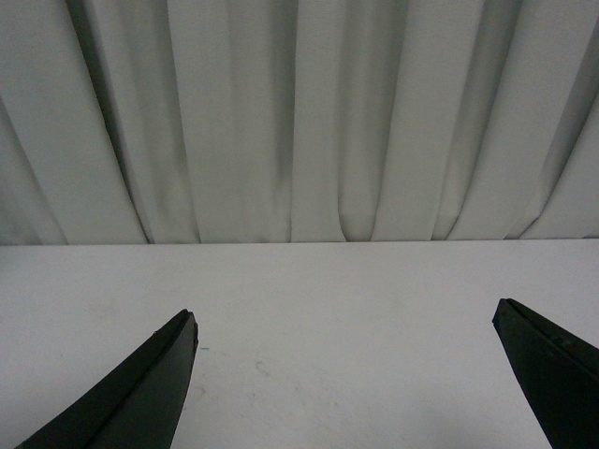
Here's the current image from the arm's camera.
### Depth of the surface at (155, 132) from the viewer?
48.7 cm.

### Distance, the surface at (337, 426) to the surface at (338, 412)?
1.3 cm.

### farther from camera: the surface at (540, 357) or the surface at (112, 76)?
The surface at (112, 76).

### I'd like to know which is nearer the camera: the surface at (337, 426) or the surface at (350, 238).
The surface at (337, 426).

